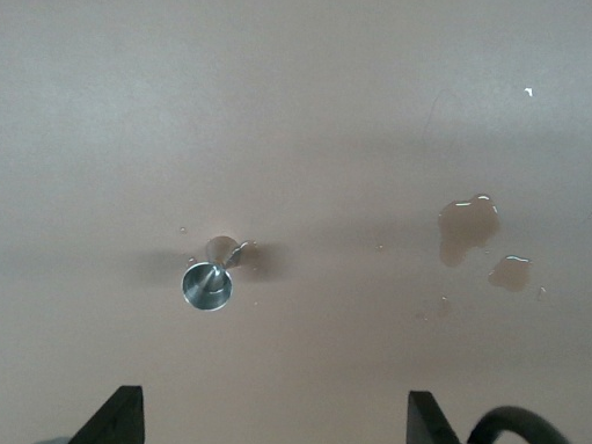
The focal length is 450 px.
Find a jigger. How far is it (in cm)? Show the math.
Position in the image: (209, 286)
Endpoints: (182, 286), (232, 286)
Size in pixels = 232 - 182 = 50 px
Physical size ≈ 4.7 cm
Distance = focal length · physical size / size in pixels = 450 · 4.7 / 50 = 42.3 cm
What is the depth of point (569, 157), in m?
0.53
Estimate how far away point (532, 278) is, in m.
0.56
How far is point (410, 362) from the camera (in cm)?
58.4
